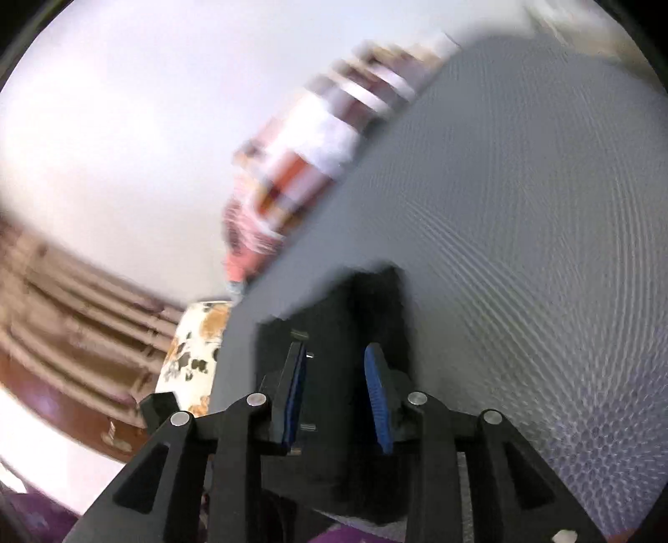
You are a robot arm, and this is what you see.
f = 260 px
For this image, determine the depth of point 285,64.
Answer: 16.0in from the camera.
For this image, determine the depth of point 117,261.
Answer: 37.4in from the camera.
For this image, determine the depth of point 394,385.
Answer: 3.5in from the camera.
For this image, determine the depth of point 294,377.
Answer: 3.7in from the camera.
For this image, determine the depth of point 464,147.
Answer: 8.1in from the camera.
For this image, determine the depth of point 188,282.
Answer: 42.0in from the camera.
